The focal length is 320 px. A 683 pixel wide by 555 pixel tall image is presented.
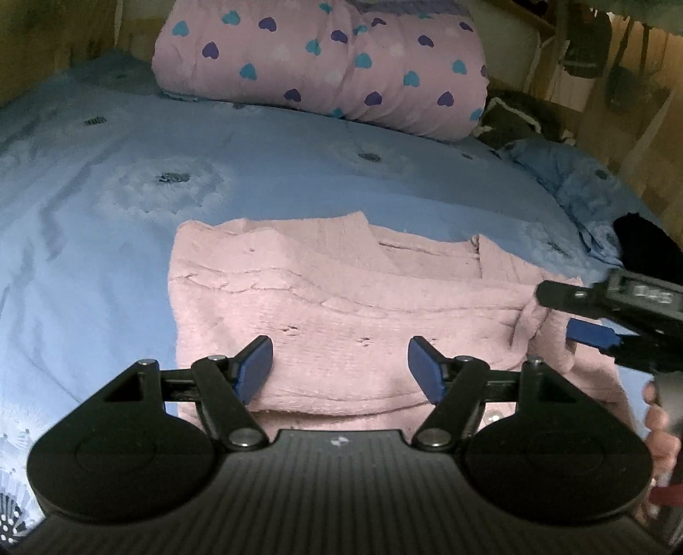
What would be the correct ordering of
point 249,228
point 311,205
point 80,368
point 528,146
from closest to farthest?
point 80,368, point 249,228, point 311,205, point 528,146

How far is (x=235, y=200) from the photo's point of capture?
345 millimetres

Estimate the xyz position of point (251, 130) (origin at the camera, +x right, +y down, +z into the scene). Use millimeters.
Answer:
(-173, -262, 552)

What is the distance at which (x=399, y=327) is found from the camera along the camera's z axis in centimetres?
20.7

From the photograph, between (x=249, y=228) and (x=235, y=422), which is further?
(x=249, y=228)

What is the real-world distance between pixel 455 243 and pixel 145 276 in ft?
1.106

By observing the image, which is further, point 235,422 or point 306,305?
point 306,305

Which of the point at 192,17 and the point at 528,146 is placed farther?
the point at 528,146

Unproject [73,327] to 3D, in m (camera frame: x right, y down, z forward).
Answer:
(-0.200, 0.044, 0.171)

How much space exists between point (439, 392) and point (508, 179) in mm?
775

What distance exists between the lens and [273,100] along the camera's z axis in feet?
2.236

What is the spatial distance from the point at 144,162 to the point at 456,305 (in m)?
0.434

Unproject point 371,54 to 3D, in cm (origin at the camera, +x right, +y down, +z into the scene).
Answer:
(6.6, -49.3, 61.8)

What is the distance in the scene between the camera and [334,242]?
12.23 inches

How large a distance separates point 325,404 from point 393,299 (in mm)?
101

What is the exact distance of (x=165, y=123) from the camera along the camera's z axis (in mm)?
514

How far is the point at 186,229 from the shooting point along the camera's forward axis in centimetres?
22.5

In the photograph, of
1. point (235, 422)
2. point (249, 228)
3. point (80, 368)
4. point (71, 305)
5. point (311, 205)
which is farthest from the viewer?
point (311, 205)

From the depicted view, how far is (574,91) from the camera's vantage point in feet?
2.940

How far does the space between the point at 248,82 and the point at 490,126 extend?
2.764 ft

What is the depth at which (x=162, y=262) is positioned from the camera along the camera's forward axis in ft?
0.802

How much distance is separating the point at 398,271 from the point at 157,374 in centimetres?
25.1

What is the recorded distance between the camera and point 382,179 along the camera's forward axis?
497 millimetres
